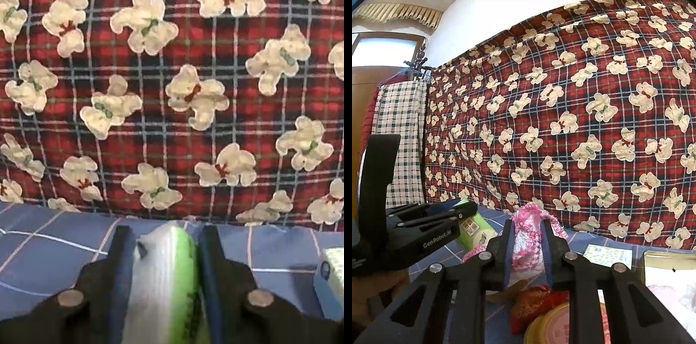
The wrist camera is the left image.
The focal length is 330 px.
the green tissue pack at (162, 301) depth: 9cm
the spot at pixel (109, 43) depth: 34cm
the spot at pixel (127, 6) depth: 33cm
